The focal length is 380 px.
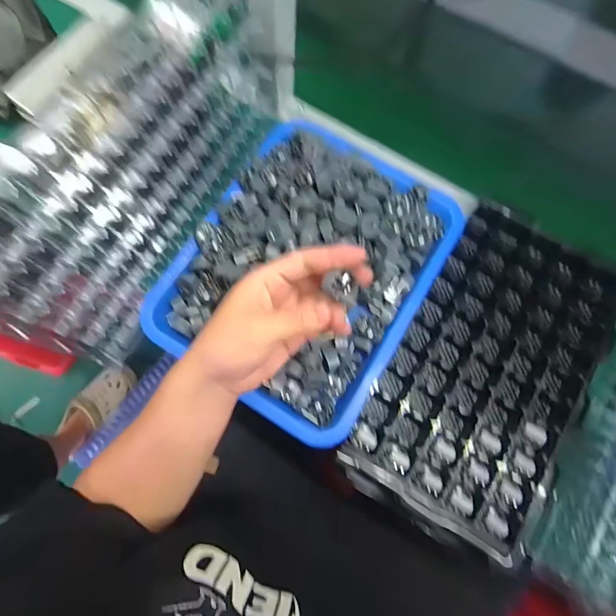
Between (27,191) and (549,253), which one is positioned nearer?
(27,191)

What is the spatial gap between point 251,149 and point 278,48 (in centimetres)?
11.3

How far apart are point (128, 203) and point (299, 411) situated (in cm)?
26.1

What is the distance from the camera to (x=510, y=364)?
420 millimetres

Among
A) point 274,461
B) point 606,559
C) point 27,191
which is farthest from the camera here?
point 274,461

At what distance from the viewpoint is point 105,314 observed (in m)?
0.38

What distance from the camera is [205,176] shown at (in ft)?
1.38

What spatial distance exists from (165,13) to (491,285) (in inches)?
16.74

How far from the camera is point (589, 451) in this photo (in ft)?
1.37

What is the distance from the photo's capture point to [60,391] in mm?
1080

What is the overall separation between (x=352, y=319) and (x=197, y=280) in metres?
0.18

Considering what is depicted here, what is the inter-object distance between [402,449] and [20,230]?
1.283 ft

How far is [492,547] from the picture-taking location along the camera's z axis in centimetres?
37.1

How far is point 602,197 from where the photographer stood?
134.6 centimetres

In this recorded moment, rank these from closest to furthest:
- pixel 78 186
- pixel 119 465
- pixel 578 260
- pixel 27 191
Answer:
1. pixel 27 191
2. pixel 78 186
3. pixel 119 465
4. pixel 578 260

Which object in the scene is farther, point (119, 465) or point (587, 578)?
point (587, 578)

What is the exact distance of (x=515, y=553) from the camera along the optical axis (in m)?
0.37

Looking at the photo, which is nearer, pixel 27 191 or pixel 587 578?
pixel 27 191

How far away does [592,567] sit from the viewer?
0.39 metres

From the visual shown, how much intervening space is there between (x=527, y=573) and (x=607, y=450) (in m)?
0.16

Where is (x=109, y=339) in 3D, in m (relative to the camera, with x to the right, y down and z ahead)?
(-0.219, 0.033, 0.406)

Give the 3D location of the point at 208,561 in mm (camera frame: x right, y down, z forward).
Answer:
(-83, 207, 310)

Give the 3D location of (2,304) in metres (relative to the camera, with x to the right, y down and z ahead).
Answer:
(-0.230, -0.004, 0.274)
